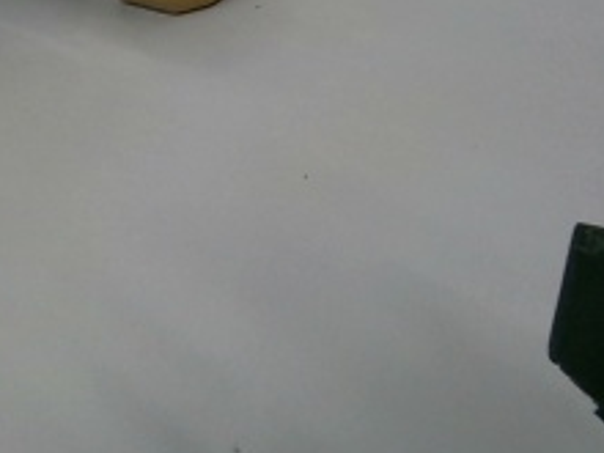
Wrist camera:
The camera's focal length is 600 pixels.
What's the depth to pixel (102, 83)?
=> 0.263 m or so.
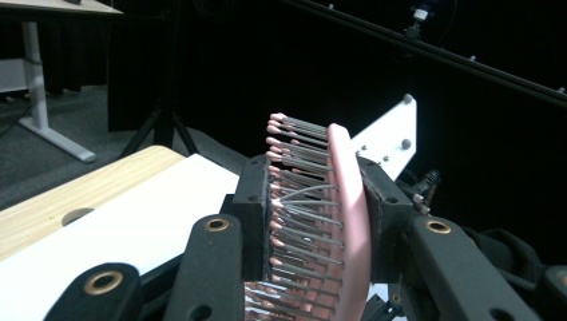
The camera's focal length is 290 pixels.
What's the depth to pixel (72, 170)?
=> 1.411 m or so.
